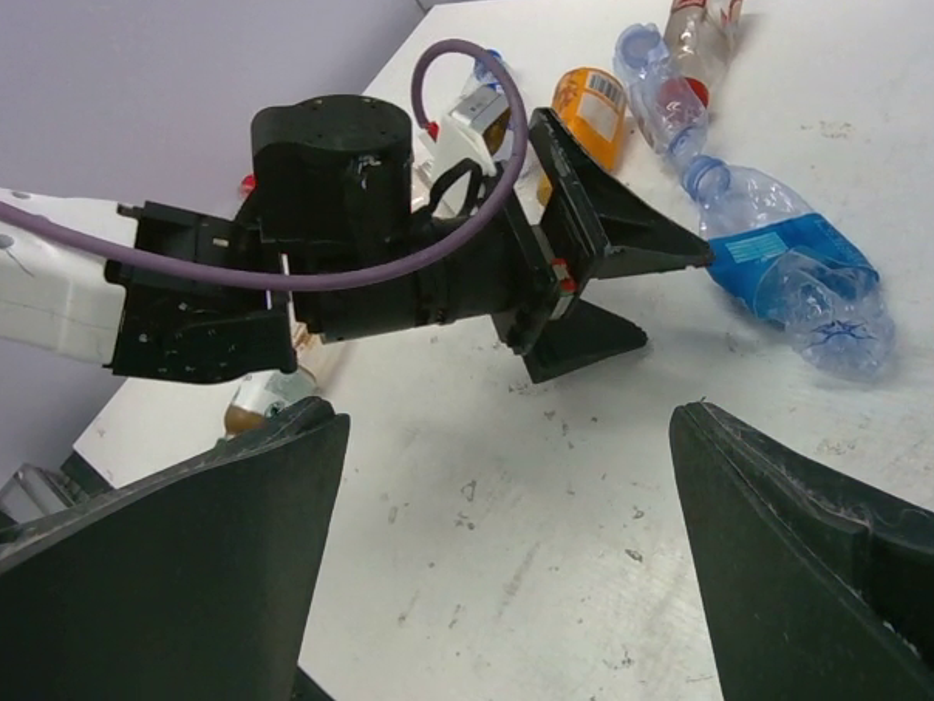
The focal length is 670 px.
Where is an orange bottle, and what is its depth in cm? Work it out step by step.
Position in the image: (585, 98)
Edge pixels: (566, 73), (623, 141)
Apparent span = √((623 - 566)² + (141 - 73)²) = 89 px
Real span ≈ 7.4 cm
Depth = focal length × real span / apparent span = 670 × 7.4 / 89 = 55.7 cm
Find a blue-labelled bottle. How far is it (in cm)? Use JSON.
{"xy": [790, 266], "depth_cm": 38.4}
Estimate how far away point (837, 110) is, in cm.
49.1
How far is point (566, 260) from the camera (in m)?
0.345
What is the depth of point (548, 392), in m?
0.461
